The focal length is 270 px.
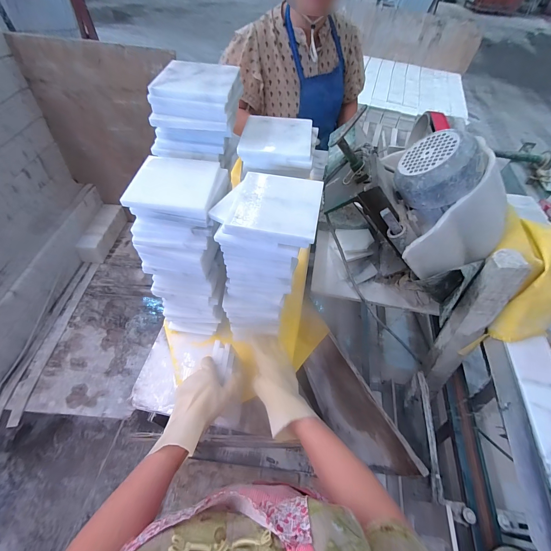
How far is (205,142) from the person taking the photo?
0.392 meters

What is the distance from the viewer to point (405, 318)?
61.43 inches

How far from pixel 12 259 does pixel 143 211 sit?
120.5 cm

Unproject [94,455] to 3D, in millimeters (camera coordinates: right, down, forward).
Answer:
(-754, 751, 1110)

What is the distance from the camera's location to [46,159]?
4.129 feet

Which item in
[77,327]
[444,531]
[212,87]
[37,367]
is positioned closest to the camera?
[212,87]

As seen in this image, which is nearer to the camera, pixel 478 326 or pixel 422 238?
pixel 422 238

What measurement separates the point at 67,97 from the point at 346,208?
131.3cm

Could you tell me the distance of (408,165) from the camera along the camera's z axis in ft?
1.836

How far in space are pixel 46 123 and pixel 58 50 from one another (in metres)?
0.330

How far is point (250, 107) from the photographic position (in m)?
0.911

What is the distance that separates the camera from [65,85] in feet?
3.758

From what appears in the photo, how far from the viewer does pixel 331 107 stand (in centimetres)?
91.8

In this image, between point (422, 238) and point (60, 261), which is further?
point (60, 261)

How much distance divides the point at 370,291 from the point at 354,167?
36.7cm

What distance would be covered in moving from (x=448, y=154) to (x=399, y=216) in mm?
141

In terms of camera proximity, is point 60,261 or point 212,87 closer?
point 212,87

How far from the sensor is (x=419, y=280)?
0.622 meters

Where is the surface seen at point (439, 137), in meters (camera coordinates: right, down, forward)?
(0.332, -0.281, 0.542)

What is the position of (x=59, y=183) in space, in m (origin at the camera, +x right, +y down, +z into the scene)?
(-1.102, -0.469, 1.357)

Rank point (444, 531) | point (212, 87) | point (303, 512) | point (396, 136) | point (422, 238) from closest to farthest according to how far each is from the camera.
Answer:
point (303, 512), point (212, 87), point (422, 238), point (444, 531), point (396, 136)

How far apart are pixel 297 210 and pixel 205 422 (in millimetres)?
325

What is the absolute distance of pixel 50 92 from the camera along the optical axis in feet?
3.753
